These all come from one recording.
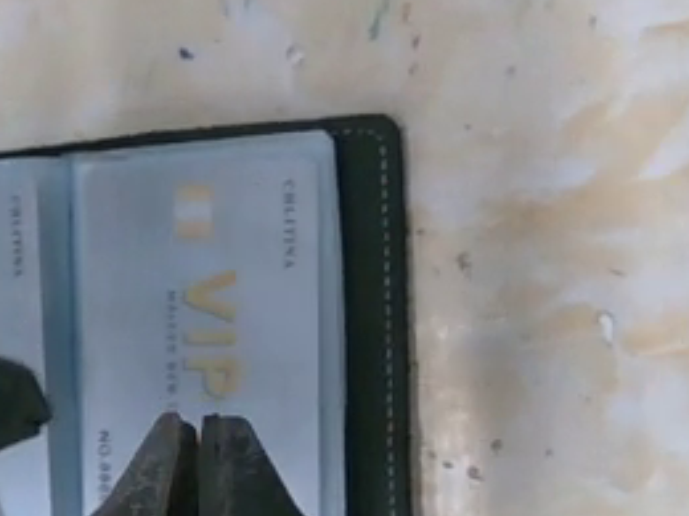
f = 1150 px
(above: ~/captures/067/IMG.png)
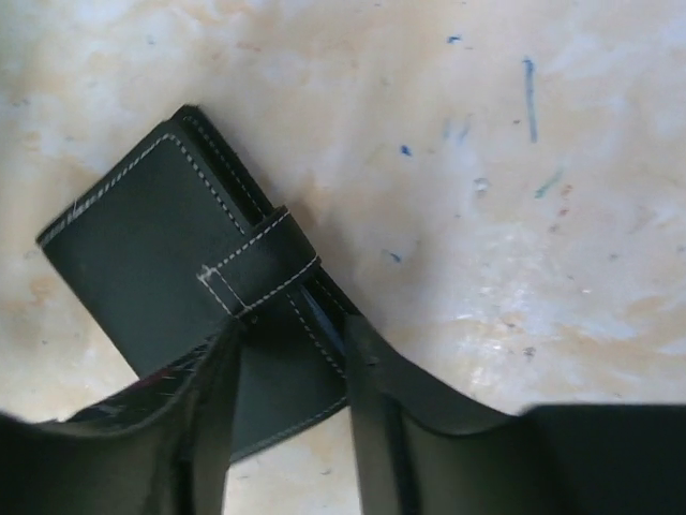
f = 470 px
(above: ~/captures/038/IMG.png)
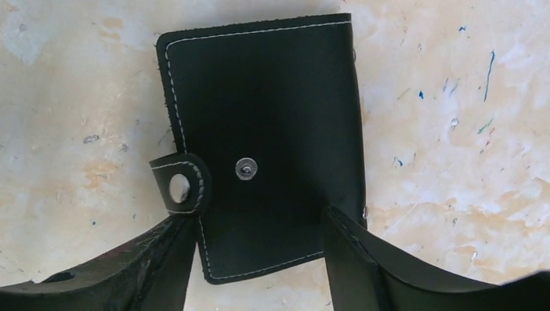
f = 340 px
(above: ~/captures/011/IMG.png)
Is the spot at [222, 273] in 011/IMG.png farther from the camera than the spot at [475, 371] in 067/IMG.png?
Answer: Nope
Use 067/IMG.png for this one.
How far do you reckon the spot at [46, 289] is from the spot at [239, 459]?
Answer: 138 mm
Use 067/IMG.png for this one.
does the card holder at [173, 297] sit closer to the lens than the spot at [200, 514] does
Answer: Nope
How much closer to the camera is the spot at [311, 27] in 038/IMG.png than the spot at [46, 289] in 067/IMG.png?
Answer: 102 mm
